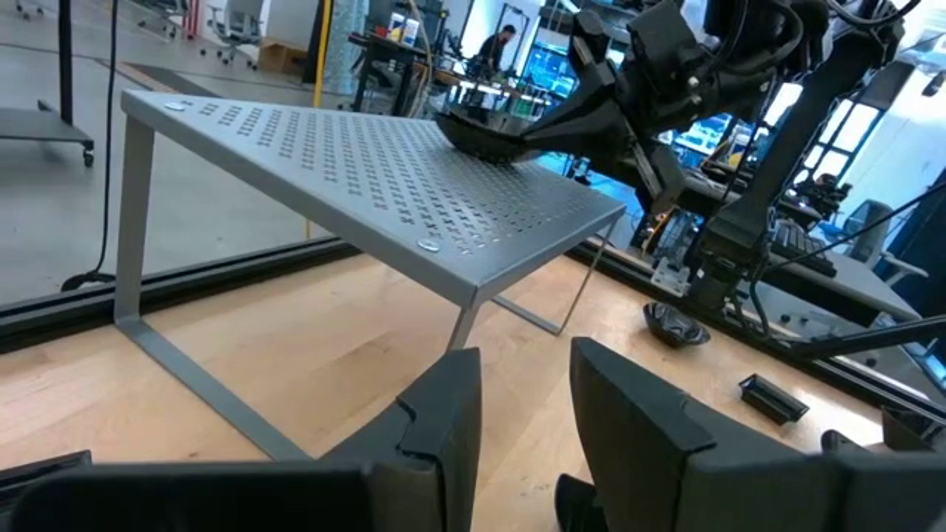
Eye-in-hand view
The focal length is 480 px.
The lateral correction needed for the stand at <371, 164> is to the left.
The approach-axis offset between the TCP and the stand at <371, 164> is 0.184 m.
